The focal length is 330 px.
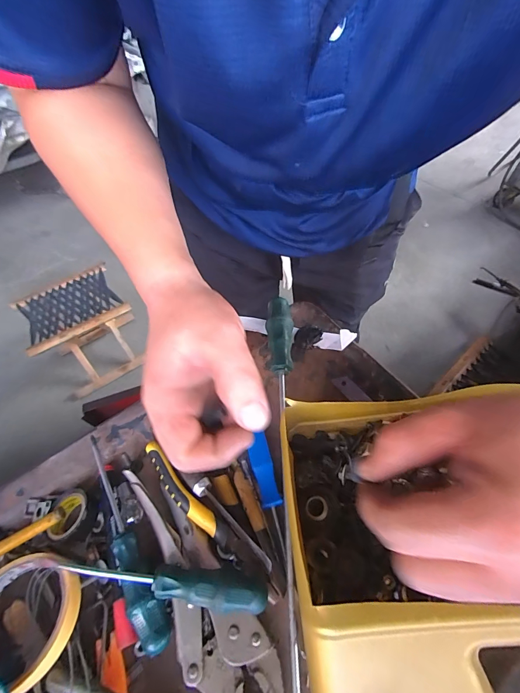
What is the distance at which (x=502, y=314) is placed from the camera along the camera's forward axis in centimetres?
134.4

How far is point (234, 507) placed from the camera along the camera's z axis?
300 mm

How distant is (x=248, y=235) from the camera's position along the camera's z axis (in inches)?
18.78

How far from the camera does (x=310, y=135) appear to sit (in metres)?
0.21

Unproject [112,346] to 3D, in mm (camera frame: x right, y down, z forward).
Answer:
(-599, 1, 1336)

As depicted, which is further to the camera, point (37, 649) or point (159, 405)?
point (37, 649)

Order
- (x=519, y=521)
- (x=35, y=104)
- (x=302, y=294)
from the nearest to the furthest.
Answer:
1. (x=519, y=521)
2. (x=35, y=104)
3. (x=302, y=294)

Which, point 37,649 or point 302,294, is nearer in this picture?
point 37,649

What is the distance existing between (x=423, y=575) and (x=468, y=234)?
75.53 inches

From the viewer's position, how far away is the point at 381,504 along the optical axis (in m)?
0.17

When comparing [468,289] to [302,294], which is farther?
[468,289]

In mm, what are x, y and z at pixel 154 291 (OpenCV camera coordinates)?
(-78, -41, 242)

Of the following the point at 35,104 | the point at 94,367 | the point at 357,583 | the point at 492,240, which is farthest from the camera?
the point at 492,240

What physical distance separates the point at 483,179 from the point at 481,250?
21.10 inches

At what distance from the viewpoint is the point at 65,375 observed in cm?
128.6

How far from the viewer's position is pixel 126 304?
41.55 inches

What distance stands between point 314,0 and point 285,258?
36.7cm

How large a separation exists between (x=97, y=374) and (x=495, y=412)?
1292 mm

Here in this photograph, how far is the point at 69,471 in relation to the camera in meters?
0.34

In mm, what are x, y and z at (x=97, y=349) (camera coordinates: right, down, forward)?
(-647, 10, 1311)

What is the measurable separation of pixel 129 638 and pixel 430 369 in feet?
4.04

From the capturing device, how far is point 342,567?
0.793ft

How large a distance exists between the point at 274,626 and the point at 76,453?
9.69 inches
